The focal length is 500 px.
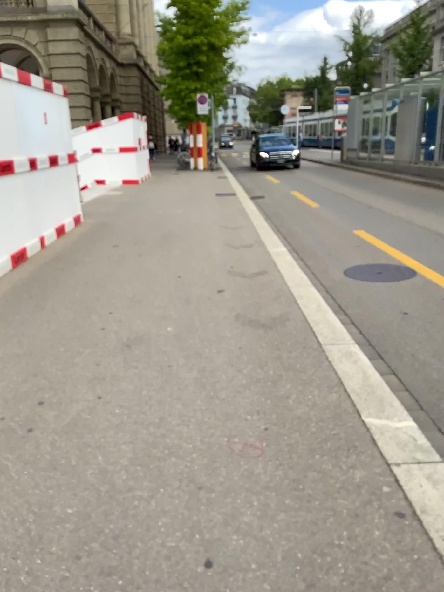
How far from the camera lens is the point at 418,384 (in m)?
3.06

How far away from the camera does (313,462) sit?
2207 mm

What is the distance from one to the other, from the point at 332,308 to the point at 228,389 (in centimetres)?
173

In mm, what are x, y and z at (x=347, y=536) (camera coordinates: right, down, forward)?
(446, 859, 1801)

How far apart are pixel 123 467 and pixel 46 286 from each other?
3023mm

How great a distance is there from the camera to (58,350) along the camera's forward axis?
333 centimetres

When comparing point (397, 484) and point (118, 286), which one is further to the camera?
point (118, 286)

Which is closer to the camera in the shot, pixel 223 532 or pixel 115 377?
pixel 223 532

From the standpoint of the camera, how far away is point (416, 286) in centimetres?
483

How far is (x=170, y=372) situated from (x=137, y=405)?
0.41 metres

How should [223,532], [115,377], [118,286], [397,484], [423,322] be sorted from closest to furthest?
[223,532] → [397,484] → [115,377] → [423,322] → [118,286]

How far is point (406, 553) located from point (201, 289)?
3166mm

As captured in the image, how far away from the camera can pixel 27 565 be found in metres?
1.68

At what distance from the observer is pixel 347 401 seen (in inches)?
107

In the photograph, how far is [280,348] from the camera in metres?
3.40

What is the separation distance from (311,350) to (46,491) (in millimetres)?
1929

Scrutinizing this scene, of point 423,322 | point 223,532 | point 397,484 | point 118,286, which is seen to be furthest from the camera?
point 118,286

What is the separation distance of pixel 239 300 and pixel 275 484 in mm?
2390

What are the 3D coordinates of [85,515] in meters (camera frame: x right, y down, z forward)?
(-0.51, 0.82, 1.89)

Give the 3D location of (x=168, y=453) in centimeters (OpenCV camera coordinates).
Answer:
(-24, 71, 226)

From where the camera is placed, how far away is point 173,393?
2776mm

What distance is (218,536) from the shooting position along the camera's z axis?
1796mm

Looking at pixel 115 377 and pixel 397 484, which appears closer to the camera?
pixel 397 484
